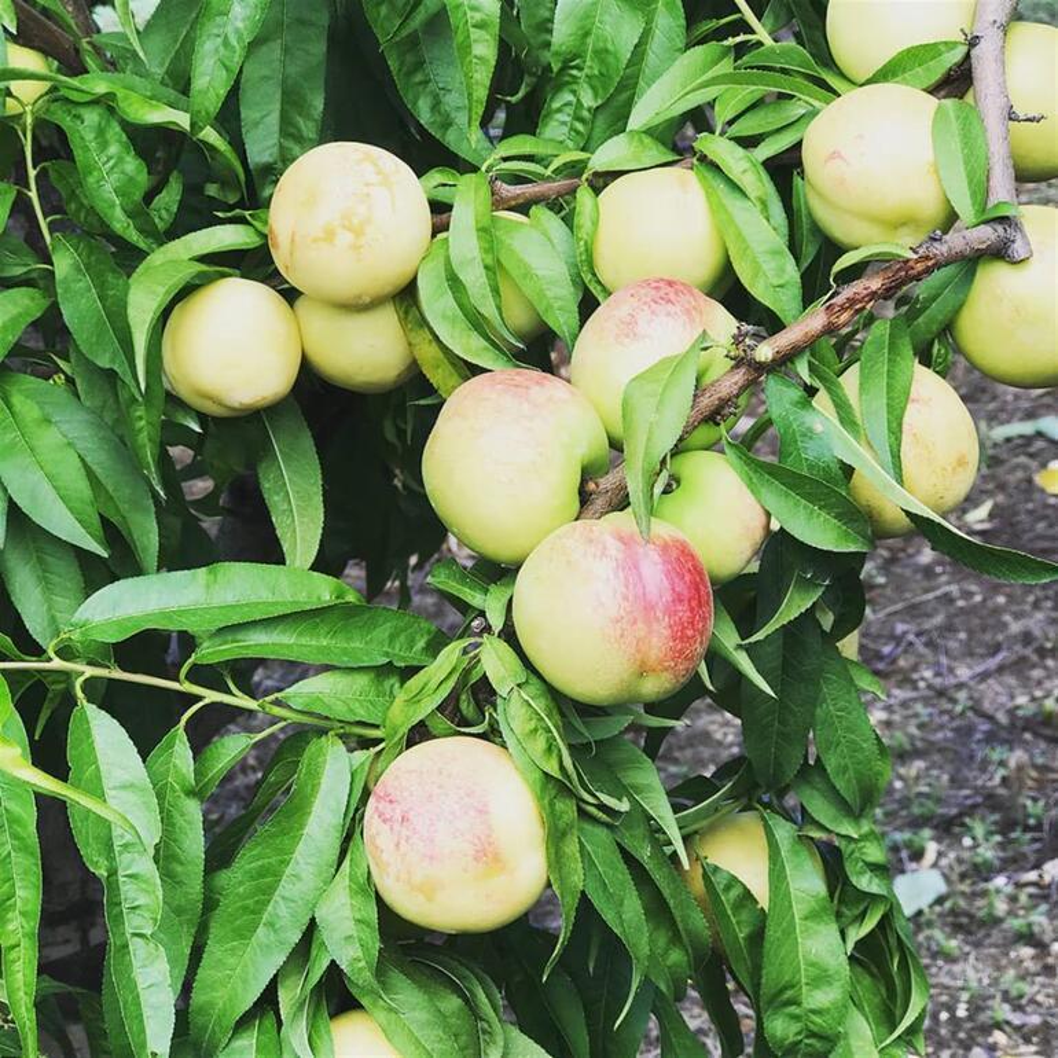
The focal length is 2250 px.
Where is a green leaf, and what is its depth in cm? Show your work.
Location: (204, 601)
Edge pixels: (72, 620), (349, 587)
Span in the image = √((349 − 72)² + (620 − 587)²) = 279 px
Physical span ≈ 10.4 cm
Depth = focal length × physical span ÷ span in the image = 2250 × 10.4 ÷ 279 = 83.9 cm
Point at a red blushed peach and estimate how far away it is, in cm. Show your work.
Location: (614, 610)
Edge pixels: (514, 594), (712, 627)
Span in the image = √((712 − 514)² + (627 − 594)²) = 201 px
Physical span ≈ 7.0 cm
Depth = focal length × physical span ÷ span in the image = 2250 × 7.0 ÷ 201 = 78.4 cm
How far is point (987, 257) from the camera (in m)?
0.843
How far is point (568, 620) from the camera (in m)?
0.786
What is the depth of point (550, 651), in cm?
79.5
